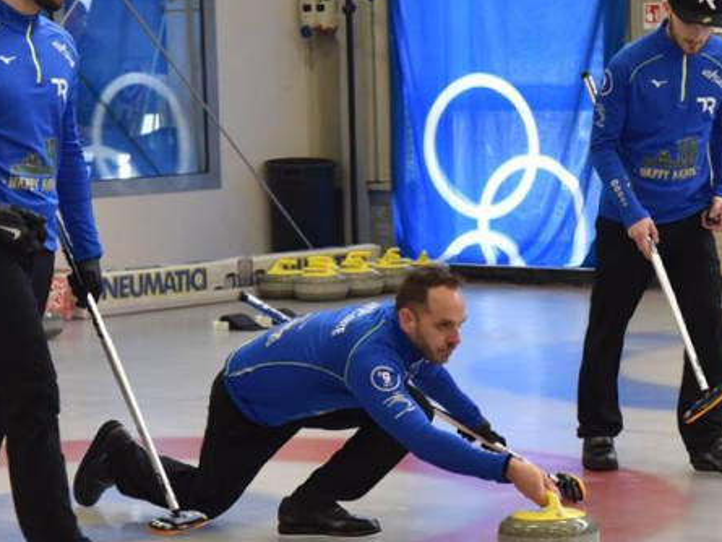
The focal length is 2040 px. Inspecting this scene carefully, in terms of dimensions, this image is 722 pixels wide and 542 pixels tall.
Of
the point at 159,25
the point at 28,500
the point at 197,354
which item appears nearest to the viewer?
the point at 28,500

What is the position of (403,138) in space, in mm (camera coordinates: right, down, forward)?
(300, -942, 14552)

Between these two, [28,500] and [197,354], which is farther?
[197,354]

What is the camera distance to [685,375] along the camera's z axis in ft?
23.6

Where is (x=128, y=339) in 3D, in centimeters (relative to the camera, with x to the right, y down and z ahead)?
(-126, 37, 1104)

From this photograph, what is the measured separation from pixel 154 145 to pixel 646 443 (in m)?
7.36

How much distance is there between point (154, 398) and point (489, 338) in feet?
7.98

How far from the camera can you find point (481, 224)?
1416cm

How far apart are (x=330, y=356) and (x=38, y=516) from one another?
1.01 m

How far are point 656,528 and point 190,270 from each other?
6805 mm

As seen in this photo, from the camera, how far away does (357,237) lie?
1491 cm

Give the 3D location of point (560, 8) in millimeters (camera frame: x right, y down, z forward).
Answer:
(1334, -1753, 13688)

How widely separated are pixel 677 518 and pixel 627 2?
753cm

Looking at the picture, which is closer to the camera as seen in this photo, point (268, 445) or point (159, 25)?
point (268, 445)

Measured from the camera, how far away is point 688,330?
7211mm

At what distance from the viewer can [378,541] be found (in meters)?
6.02

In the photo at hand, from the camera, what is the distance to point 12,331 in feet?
17.0

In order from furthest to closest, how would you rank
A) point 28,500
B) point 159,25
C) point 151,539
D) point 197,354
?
1. point 159,25
2. point 197,354
3. point 151,539
4. point 28,500

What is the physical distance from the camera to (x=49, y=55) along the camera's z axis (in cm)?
540

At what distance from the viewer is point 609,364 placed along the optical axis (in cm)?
729

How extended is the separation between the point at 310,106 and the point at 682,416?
8.60m

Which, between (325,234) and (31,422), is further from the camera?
(325,234)

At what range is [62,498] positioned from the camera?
5206 millimetres
